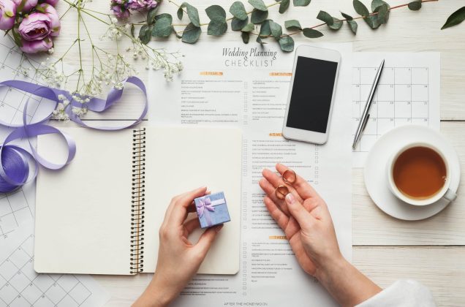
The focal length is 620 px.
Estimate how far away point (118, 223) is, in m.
0.915
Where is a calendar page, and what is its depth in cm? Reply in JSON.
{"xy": [394, 93], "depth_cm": 91.7}
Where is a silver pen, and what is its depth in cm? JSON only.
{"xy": [368, 106], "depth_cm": 90.9}
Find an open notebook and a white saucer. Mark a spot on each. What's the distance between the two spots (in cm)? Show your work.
Open notebook: pixel (132, 197), depth: about 91.5 cm
White saucer: pixel (382, 176), depth: about 90.3 cm
Offset across the image: about 36.5 cm
Depth offset = 91.5 - 90.3 = 1.2 cm
Straight-line distance = sqrt(offset across the image^2 + depth offset^2) = sqrt(36.5^2 + 1.2^2) = 36.5 cm
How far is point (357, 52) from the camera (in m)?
0.917
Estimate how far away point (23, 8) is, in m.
0.889
